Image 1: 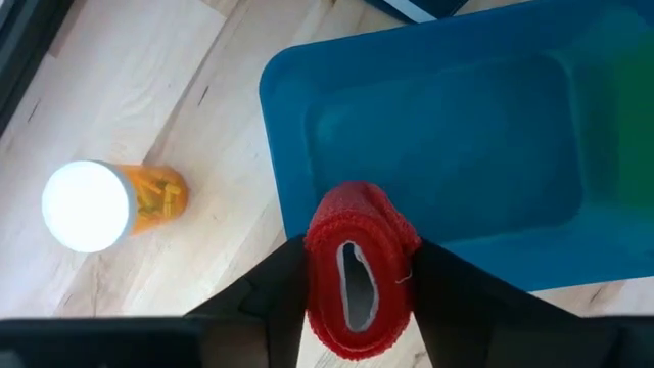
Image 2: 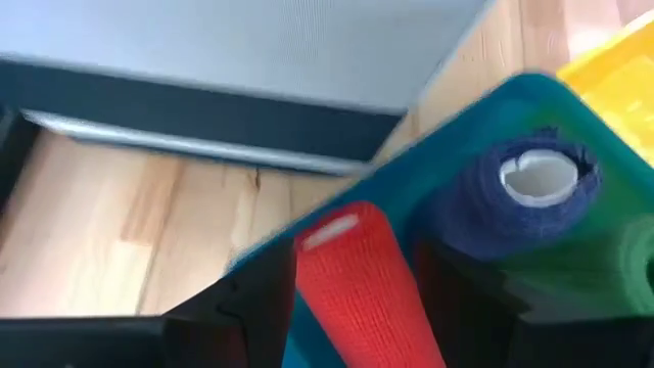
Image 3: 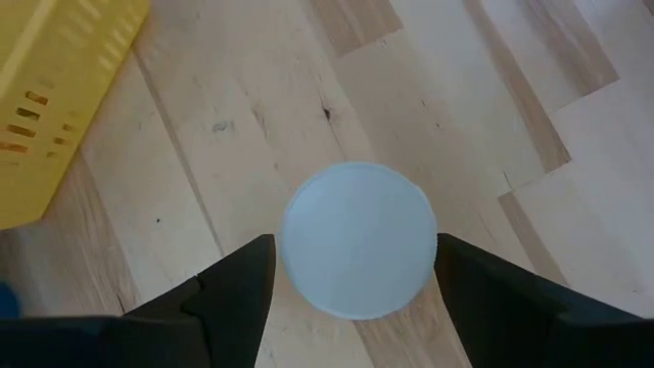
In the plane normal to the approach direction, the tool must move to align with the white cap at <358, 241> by 0.2 cm to the left and 0.8 cm up.
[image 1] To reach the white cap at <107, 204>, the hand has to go left.
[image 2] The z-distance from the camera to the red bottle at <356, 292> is 12.6 cm.
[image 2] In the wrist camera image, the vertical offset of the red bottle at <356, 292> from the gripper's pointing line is 2.5 cm down.
